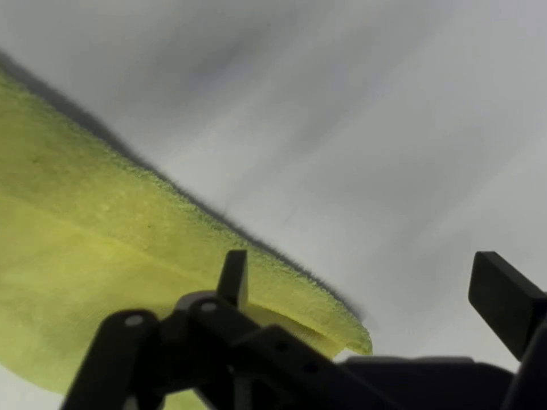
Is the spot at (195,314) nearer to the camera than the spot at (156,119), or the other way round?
The spot at (195,314).
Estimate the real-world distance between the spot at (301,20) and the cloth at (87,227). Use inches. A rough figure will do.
7 inches.
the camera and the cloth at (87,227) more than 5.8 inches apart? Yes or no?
Yes.
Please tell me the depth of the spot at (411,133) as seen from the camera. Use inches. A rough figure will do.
11 inches.
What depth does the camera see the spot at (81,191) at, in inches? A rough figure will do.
9 inches.
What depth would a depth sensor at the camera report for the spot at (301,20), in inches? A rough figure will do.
9 inches.
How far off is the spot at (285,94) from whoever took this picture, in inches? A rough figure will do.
10 inches.
